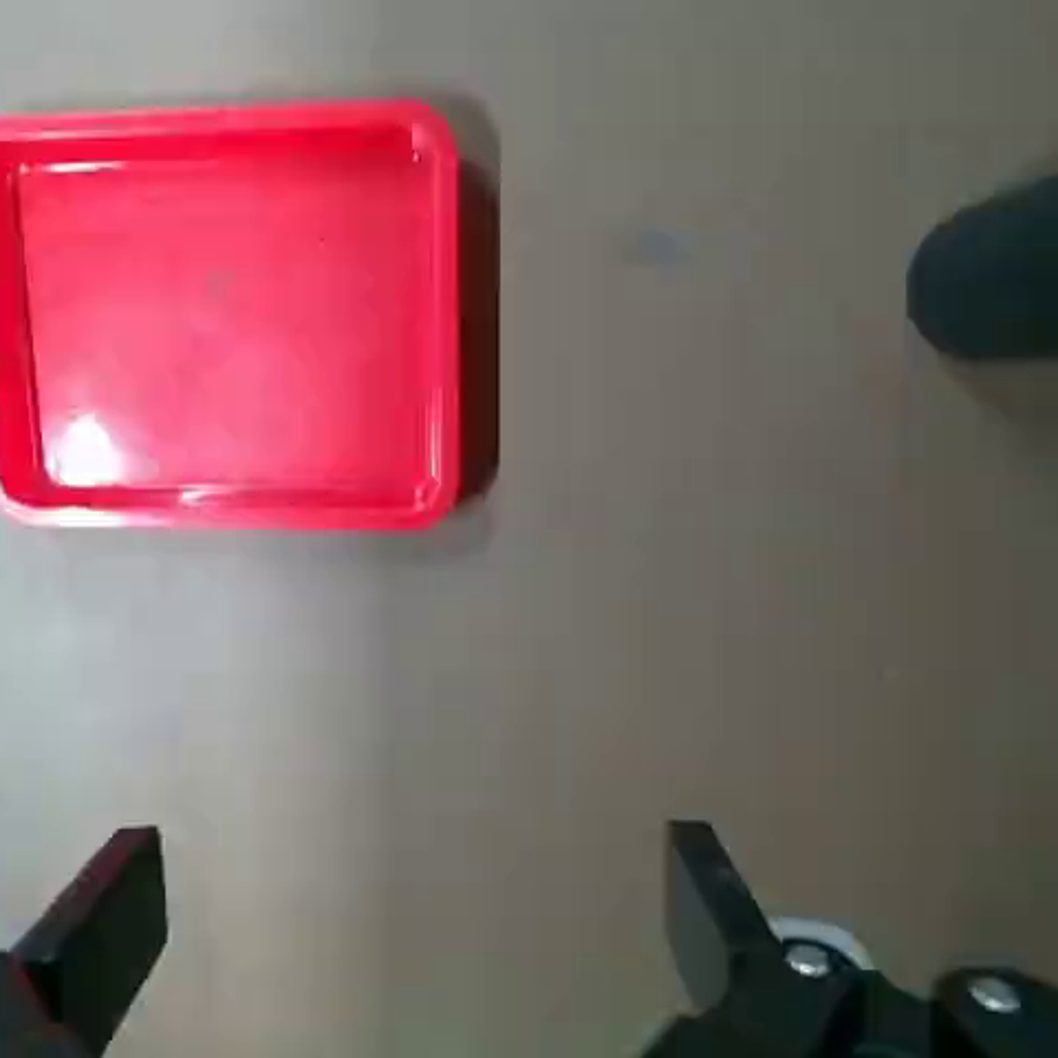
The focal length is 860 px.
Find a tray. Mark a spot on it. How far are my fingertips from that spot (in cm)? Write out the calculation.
Where the fingertips would meet: at (421, 832), depth ≈ 15.6 cm
Tray: at (223, 331), depth ≈ 57.2 cm
Forward = object depth − fingertip depth = 57.2 − 15.6 = 41.6 cm
Right of the fingertips ≈ -15.6 cm
Down from the fingertips ≈ -19.0 cm
Straight-line distance = √(forward² + right² + down²) = √(41.6² + (-15.6)² + (-19.0)²) = 48.3 cm
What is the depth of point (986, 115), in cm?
50.1
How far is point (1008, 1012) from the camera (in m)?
0.086
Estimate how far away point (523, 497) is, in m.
0.573
